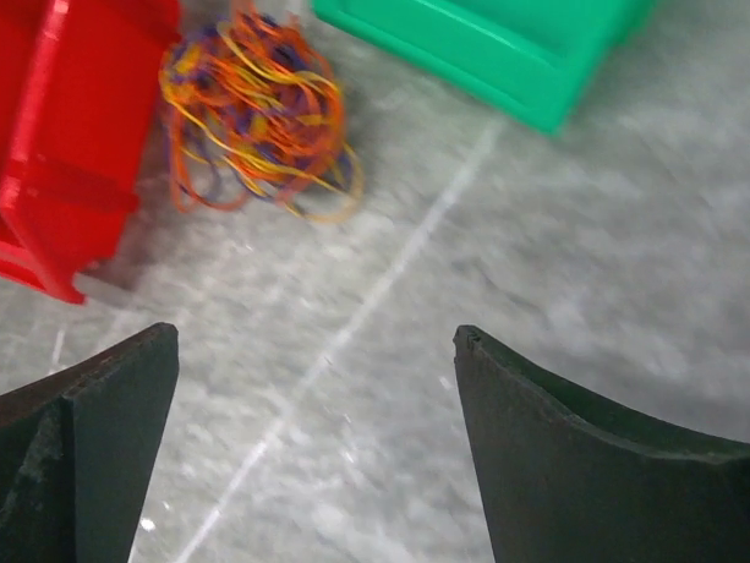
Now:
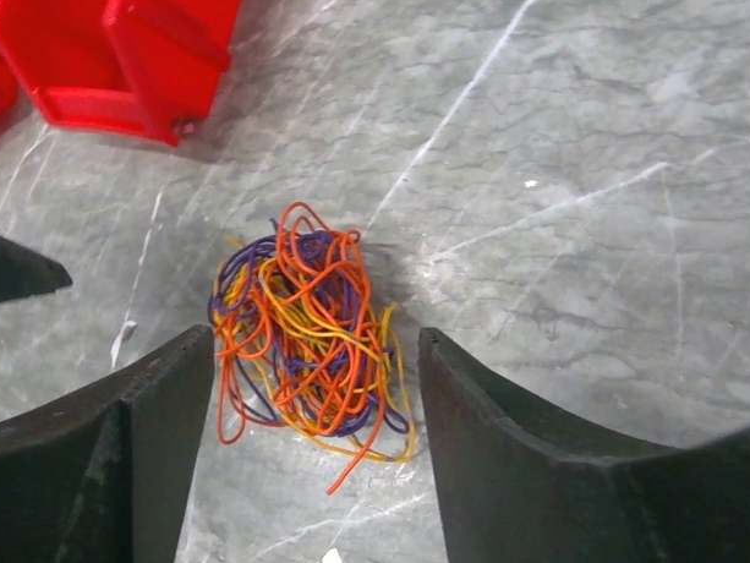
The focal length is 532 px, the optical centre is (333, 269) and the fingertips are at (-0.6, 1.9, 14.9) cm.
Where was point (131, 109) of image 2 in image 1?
[23, 258]
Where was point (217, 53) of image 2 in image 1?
[123, 198]
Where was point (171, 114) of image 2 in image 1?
[74, 267]
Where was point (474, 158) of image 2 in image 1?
[393, 350]
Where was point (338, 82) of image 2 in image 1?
[257, 246]
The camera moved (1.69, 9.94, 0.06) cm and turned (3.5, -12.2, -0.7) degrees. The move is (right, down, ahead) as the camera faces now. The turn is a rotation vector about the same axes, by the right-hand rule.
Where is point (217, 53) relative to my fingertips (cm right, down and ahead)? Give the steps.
In image 1: (123, 198)
Lens distortion: small
Corrected for the turn = (123, 198) rotated by (-3.5, 12.2, 0.7) degrees = (247, 232)
Disparity in y = 232 - 53 = 179 px
Pixels from centre = 232 - 269 = -37 px
Depth = (focal length · move down - pixels from centre · move ahead) / disparity = (532 · 9.94 - (-37) · 0.06) / 179 = (5288.08 - (-2.22)) / 179 = 5290.3 / 179 = 29.6 cm
Right of the camera = (x - centre x) · depth / focal length = (217 - 333) · 29.6 / 532 = -6.5 cm
Down from the camera = (y - centre y) · depth / focal length = (53 - 269) · 29.6 / 532 = -12.0 cm
From the fingertips = (right, down, depth) - fingertips = (-6.5, -12.0, 29.6) - (-0.6, 1.9, 14.9) = (-5.9, -13.9, 14.7) cm
Between the fingers? no
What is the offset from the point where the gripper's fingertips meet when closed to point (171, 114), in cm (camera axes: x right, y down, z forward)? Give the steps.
In image 1: (74, 267)
Lens distortion: small
Corrected for the turn = (74, 267) rotated by (-3.5, 12.2, 0.7) degrees = (202, 296)
Disparity in y = 296 - 114 = 182 px
Pixels from centre = 296 - 269 = 27 px
Depth = (focal length · move down - pixels from centre · move ahead) / disparity = (532 · 9.94 - 27 · 0.06) / 182 = (5288.08 - 1.62) / 182 = 5286.46 / 182 = 29.0 cm
Right of the camera = (x - centre x) · depth / focal length = (171 - 333) · 29.0 / 532 = -8.8 cm
Down from the camera = (y - centre y) · depth / focal length = (114 - 269) · 29.0 / 532 = -8.4 cm
From the fingertips = (right, down, depth) - fingertips = (-8.8, -8.4, 29.0) - (-0.6, 1.9, 14.9) = (-8.2, -10.3, 14.1) cm
Between the fingers? no
